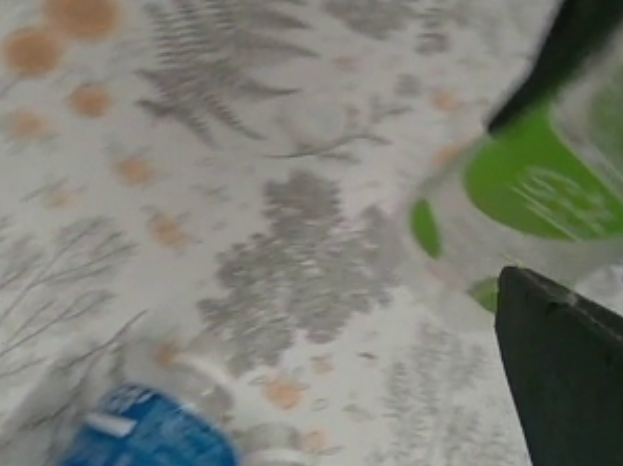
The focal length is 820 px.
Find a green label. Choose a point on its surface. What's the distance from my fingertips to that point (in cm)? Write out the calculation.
Where the fingertips would meet: at (238, 281), depth ≈ 14.9 cm
Green label: at (525, 181), depth ≈ 24.7 cm
Ahead = object depth − fingertip depth = 24.7 − 14.9 = 9.8 cm
Right of the fingertips ≈ 8.7 cm
Down from the fingertips ≈ -1.8 cm
Total distance = √(ahead² + right² + down²) = √(9.8² + 8.7² + (-1.8)²) = 13.2 cm
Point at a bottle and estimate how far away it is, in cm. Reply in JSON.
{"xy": [613, 160], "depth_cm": 23.0}
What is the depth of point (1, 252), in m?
0.38
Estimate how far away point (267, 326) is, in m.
0.41
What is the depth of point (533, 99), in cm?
24.0
